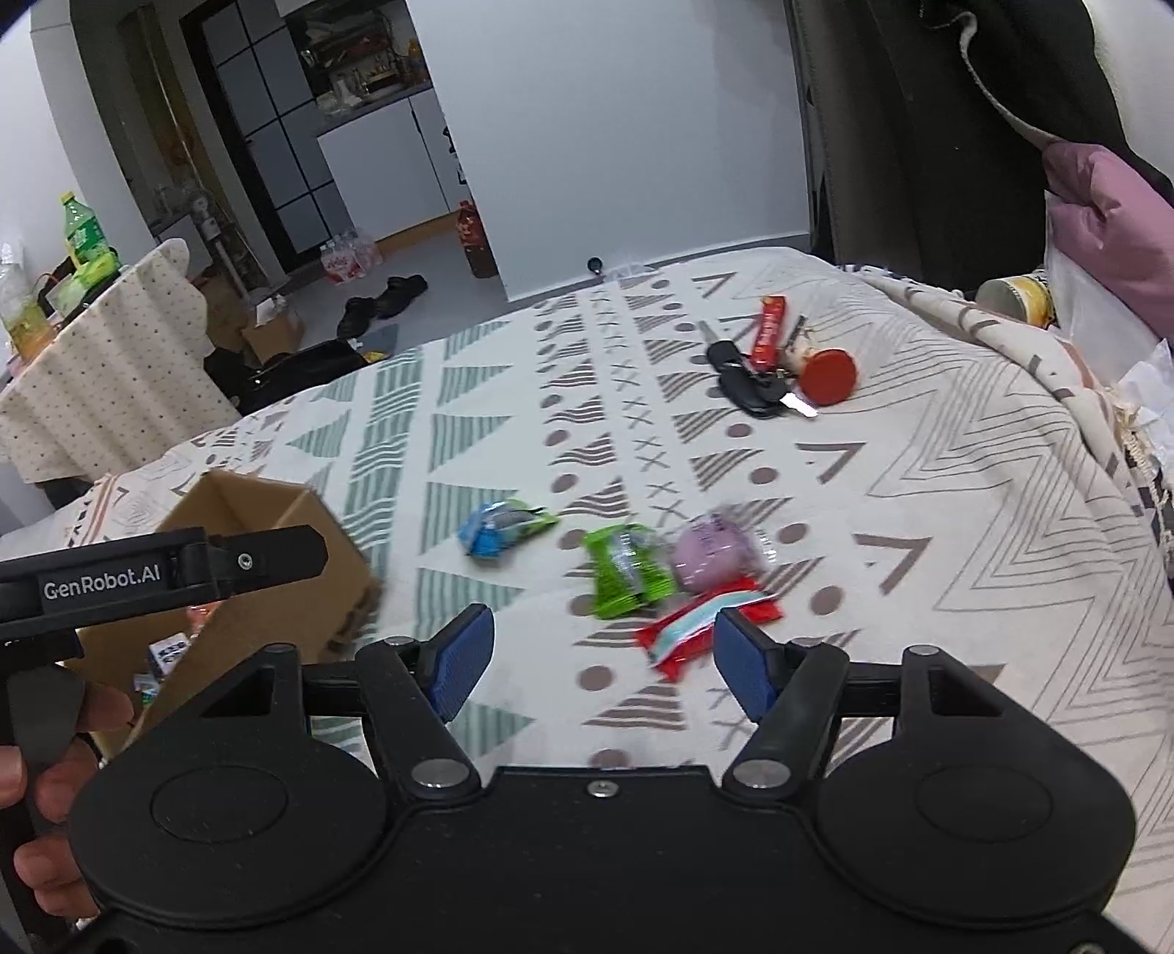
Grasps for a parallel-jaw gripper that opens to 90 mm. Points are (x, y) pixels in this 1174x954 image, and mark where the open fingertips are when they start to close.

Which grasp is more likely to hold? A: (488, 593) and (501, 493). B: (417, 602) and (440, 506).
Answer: A

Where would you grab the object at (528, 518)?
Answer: [[500, 493], [503, 588]]

